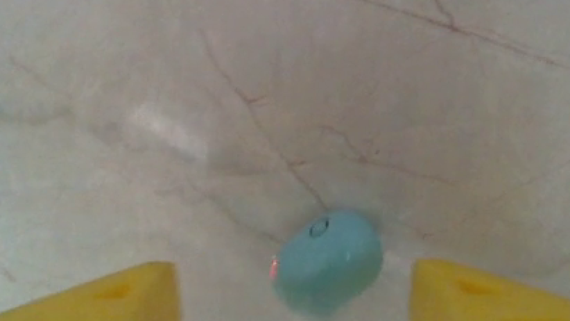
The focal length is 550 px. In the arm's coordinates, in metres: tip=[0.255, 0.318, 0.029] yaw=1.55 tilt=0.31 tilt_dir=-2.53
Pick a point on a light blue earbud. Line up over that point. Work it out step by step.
Light blue earbud: pixel (329, 260)
Spot straight below the gripper: (300, 266)
Gap right in the image ≈ 0.005 m
Gap up in the image ≈ 0.002 m
Image right, in the arm's axes = (cos(yaw), sin(yaw)) = (cos(1.55), sin(1.55)) = (0.021, 1.000)
Image up, in the arm's axes = (-sin(yaw), cos(yaw)) = (-1.000, 0.021)
Move = gap right · image right + gap up · image up = 0.005 · (0.021, 1.000) + 0.002 · (-1.000, 0.021) = (-0.002, 0.005) m
Goal = tip + move = (0.255, 0.318) + (-0.002, 0.005) = (0.253, 0.323) m
Distance to move = √((-0.002)² + 0.005²) = 0.005 m
Lined up already (within 0.02 m)? 0.005 < 0.02, so yes
